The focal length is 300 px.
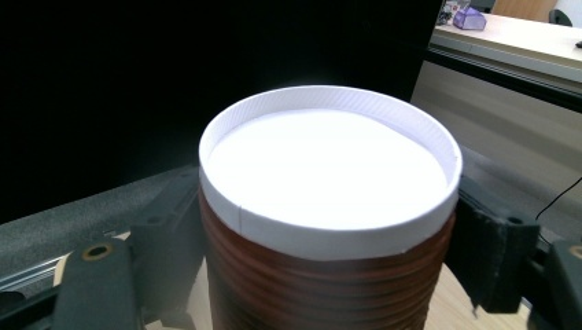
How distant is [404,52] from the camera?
1145mm

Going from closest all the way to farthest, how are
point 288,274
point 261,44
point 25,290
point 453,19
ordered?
point 288,274, point 261,44, point 25,290, point 453,19

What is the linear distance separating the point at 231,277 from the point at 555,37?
171.8 centimetres

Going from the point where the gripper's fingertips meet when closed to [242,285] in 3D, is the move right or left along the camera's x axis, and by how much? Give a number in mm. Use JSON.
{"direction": "left", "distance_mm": 20}

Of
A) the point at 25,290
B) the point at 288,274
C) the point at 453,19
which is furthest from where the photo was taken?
the point at 453,19

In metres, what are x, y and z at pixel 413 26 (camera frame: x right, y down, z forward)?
(0.470, -0.525, 1.132)

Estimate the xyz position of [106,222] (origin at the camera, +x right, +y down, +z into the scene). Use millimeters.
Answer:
(-905, 283, 1456)

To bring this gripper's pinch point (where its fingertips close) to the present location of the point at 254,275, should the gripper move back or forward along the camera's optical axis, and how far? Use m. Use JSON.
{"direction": "back", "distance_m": 0.047}

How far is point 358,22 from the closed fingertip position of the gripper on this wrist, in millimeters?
1075

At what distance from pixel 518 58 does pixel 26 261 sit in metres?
2.17

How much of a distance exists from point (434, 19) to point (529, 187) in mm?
904

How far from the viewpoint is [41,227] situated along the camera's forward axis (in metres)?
1.43

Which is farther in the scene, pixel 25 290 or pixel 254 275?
pixel 25 290

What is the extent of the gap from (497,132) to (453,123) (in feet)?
0.68

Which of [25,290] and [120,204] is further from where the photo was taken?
[120,204]

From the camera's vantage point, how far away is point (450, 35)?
133.2 centimetres

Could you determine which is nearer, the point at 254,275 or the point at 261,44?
the point at 254,275

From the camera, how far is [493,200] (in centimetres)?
7.7

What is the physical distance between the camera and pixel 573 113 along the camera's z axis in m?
1.07

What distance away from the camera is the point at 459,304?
1.406 feet

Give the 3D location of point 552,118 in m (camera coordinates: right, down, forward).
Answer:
(1.001, -0.174, 1.132)

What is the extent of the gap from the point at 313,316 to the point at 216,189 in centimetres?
3.5

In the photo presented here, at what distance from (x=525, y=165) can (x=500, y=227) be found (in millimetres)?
1536

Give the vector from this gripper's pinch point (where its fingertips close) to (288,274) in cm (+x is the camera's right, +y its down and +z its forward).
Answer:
(-0.9, 1.6, -5.1)

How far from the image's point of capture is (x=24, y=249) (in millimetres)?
1328

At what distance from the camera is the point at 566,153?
44.60 inches

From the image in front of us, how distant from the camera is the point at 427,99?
5.115 ft
